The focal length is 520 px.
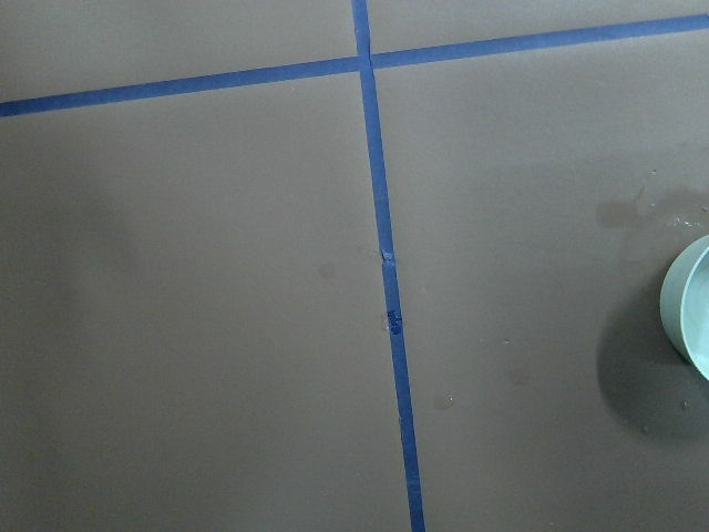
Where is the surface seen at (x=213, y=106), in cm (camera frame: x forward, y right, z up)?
(36.1, -9.9, 11.4)

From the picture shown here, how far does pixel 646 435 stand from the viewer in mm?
377

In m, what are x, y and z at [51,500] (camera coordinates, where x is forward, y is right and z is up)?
(0.387, -0.229, -0.175)

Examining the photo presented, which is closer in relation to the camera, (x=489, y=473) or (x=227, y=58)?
(x=227, y=58)

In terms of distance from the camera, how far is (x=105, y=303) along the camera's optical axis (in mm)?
374

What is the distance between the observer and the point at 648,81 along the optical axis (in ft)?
1.17

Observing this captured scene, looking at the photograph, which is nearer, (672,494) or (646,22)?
(646,22)

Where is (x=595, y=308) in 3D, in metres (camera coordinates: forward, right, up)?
(0.370, 0.173, -0.028)

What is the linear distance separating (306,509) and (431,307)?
178mm

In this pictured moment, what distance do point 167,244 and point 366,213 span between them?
144 millimetres

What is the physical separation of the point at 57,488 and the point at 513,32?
469 mm

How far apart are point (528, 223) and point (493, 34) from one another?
0.13 m

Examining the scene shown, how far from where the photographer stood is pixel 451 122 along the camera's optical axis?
0.36m

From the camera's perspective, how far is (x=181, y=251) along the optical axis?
0.37m

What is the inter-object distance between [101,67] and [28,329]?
0.645 feet

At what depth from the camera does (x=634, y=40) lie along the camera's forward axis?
353 millimetres

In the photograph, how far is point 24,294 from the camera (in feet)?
1.23

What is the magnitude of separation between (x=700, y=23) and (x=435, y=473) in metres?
0.37

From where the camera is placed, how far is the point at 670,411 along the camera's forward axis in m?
0.38

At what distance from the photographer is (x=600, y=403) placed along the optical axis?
1.233ft
